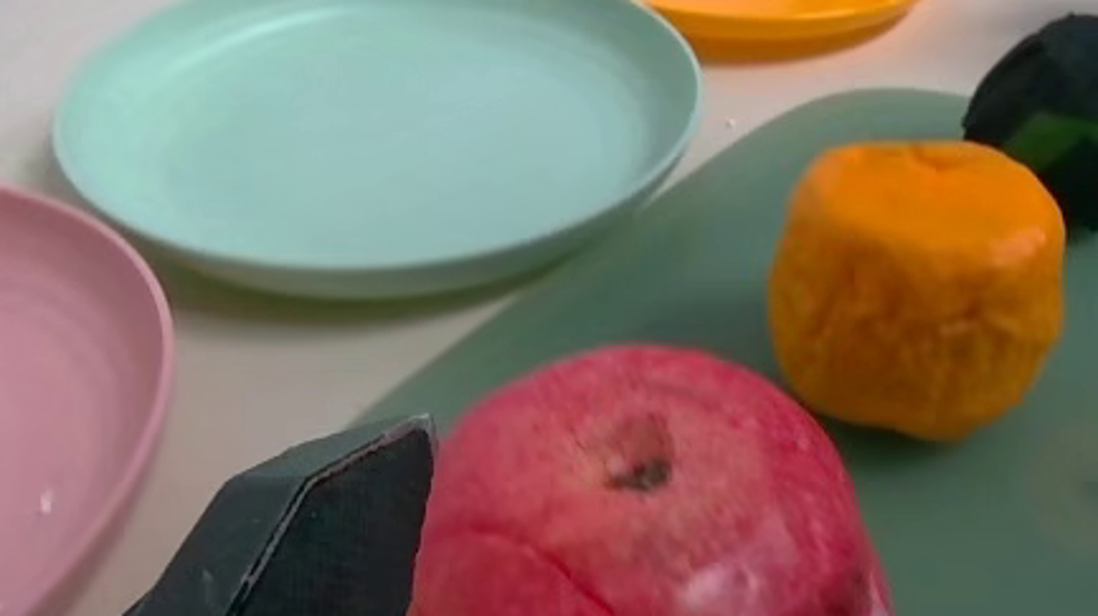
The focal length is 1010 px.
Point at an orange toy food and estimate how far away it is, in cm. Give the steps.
Pixel: (921, 252)
Opposite edges: (769, 285), (1060, 295)
Size in pixels = √((1060 − 769)² + (295 − 285)²) = 291 px
True size ≈ 6.2 cm
Distance from the camera = focal length × true size ÷ size in pixels = 1010 × 6.2 ÷ 291 = 21.5 cm
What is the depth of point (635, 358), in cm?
15.4
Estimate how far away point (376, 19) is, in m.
0.370
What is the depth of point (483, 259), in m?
0.250
